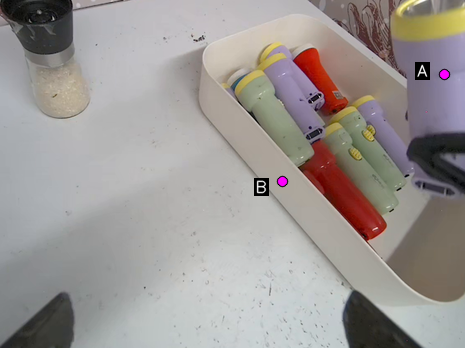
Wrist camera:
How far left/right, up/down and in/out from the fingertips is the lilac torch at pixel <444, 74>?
127 mm to the right, then 53 mm up, then 86 mm forward
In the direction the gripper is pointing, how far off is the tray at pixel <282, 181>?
202 mm
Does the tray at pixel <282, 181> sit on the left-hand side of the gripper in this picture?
no
